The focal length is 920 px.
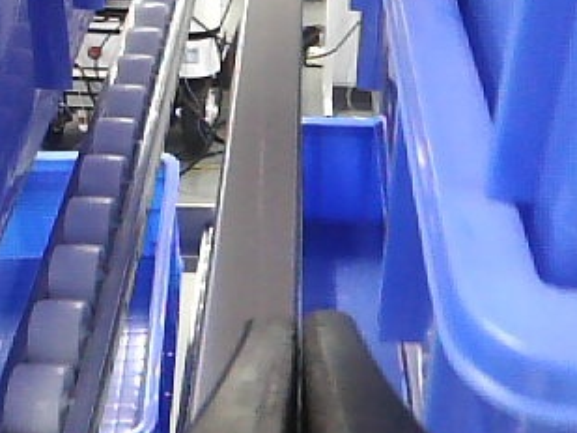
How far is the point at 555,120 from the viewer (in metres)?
0.171

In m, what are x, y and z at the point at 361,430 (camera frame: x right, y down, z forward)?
(0.007, 0.020, 0.088)

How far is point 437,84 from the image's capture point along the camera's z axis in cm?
22.1

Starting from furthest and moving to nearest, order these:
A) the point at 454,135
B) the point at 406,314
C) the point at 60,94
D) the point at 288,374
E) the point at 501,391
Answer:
the point at 60,94
the point at 406,314
the point at 454,135
the point at 501,391
the point at 288,374

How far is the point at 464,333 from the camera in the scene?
0.162m

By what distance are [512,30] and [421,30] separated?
8.0cm

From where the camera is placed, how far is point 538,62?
16.7 centimetres

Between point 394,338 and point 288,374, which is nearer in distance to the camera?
point 288,374

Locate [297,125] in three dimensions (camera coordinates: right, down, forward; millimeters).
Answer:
(5, -46, 466)

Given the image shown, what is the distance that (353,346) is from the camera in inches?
4.19

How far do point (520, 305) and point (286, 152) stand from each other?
29.0 centimetres

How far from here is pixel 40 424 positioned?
363mm

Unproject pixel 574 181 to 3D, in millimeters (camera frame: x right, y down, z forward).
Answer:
(50, -6, 162)

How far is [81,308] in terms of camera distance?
0.410 meters

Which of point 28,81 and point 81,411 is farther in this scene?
point 28,81

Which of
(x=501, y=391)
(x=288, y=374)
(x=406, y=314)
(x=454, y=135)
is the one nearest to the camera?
(x=288, y=374)

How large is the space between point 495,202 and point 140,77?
406 millimetres

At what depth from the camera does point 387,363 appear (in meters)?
0.447

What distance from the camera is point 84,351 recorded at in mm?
403

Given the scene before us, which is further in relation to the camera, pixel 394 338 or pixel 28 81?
pixel 28 81

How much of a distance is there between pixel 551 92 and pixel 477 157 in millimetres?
29

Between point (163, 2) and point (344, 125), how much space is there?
0.515 meters

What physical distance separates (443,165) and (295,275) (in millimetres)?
184
